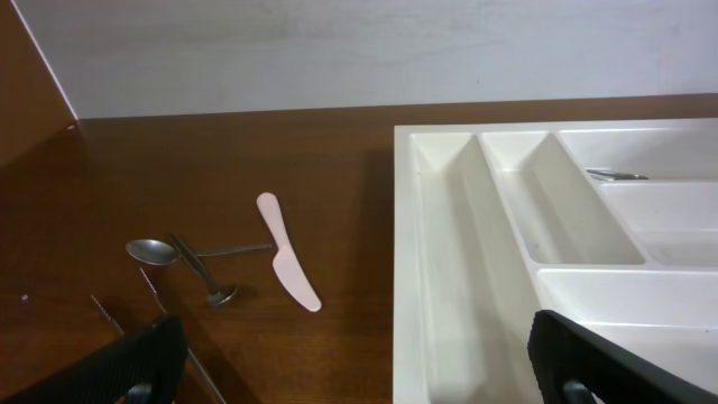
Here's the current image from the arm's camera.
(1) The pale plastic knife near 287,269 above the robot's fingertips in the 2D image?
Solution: yes
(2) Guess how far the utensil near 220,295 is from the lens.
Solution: 302 millimetres
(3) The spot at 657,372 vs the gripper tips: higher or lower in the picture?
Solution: lower
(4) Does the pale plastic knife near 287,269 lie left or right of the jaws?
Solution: left
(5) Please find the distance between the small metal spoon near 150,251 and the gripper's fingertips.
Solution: 323 millimetres
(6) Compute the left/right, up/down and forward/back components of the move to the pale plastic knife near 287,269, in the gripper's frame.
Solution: left: 65 millimetres, down: 123 millimetres and forward: 193 millimetres
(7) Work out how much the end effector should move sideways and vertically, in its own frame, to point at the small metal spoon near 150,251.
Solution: left: 202 millimetres and down: 123 millimetres
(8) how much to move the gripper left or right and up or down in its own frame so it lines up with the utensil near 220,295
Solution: left: 117 millimetres and down: 130 millimetres
